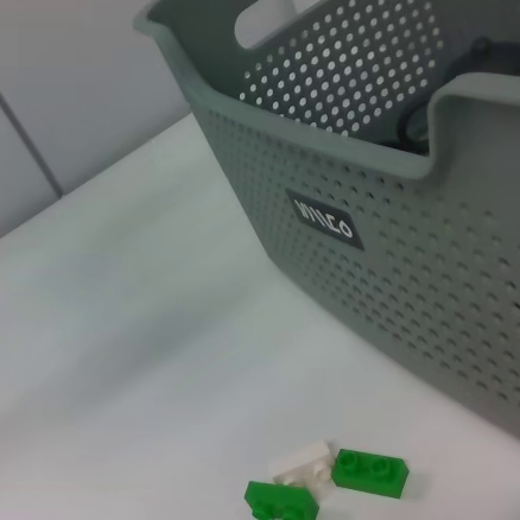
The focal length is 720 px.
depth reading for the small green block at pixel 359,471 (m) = 0.337
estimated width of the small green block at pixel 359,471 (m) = 0.017
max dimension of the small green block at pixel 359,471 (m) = 0.032
